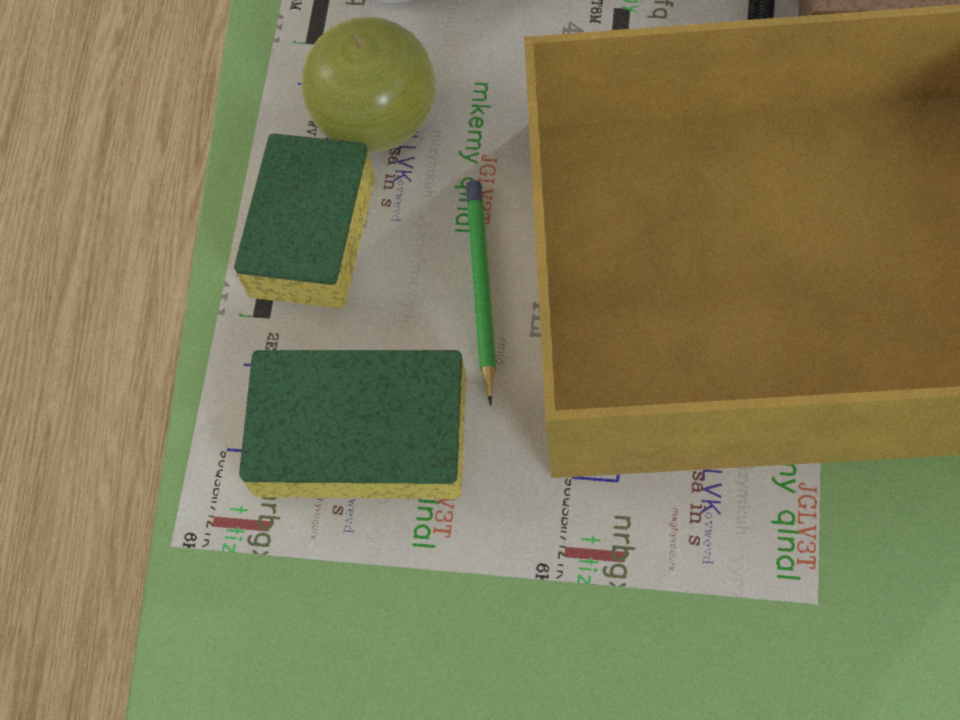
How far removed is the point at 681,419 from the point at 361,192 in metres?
0.243

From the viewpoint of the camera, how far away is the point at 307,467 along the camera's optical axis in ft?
2.443

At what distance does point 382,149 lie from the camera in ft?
2.725

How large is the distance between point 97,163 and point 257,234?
1.051 metres

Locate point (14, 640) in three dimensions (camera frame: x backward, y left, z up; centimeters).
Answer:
(-153.3, 50.2, -30.2)

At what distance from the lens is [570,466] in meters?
0.749

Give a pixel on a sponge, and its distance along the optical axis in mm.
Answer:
(305, 220), 799 mm

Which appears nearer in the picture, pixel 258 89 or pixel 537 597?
pixel 537 597

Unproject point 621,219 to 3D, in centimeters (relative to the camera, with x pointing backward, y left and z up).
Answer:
(-82.3, -8.2, 8.1)

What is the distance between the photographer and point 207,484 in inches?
30.67

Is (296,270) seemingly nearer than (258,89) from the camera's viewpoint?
Yes

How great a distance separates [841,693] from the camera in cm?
70.9

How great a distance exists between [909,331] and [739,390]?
0.100 m

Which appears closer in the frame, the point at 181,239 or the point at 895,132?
the point at 895,132

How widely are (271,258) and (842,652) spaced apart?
0.369 meters

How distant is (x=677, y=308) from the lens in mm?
797

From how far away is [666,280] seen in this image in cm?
80.5

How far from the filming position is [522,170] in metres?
0.845
